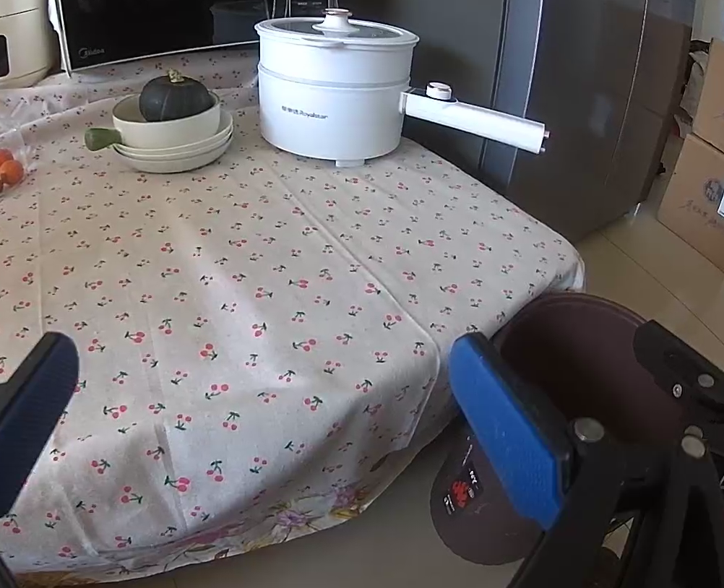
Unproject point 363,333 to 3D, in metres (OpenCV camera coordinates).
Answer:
(0.002, 0.032, 0.361)

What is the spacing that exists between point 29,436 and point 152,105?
21.05 inches

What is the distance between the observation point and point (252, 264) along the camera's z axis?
0.41 metres

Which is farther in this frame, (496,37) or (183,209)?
(496,37)

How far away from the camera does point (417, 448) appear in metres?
0.49

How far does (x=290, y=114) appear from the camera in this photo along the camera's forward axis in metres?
0.54

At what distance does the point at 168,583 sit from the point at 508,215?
2.020ft

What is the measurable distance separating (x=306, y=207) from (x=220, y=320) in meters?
0.19

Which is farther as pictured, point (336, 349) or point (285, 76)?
point (285, 76)

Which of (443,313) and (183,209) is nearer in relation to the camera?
(443,313)

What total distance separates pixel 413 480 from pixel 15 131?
0.79 m

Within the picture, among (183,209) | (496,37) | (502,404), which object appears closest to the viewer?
(502,404)

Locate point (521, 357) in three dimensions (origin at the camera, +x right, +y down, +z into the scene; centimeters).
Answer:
(18.8, 7.8, 49.5)

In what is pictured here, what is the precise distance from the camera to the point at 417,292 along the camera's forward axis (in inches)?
16.02

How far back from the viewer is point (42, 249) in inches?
15.12

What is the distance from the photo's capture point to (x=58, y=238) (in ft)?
1.32

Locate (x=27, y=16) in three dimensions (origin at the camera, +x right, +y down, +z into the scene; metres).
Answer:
(-0.520, -0.433, 0.452)

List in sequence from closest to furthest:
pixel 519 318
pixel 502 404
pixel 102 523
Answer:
pixel 502 404, pixel 102 523, pixel 519 318

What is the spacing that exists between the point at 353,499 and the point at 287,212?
31.7 cm

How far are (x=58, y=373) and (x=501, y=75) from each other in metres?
0.69

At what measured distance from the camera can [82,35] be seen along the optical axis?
18.26 inches

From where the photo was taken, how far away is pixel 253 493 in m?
0.29

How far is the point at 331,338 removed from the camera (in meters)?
0.35
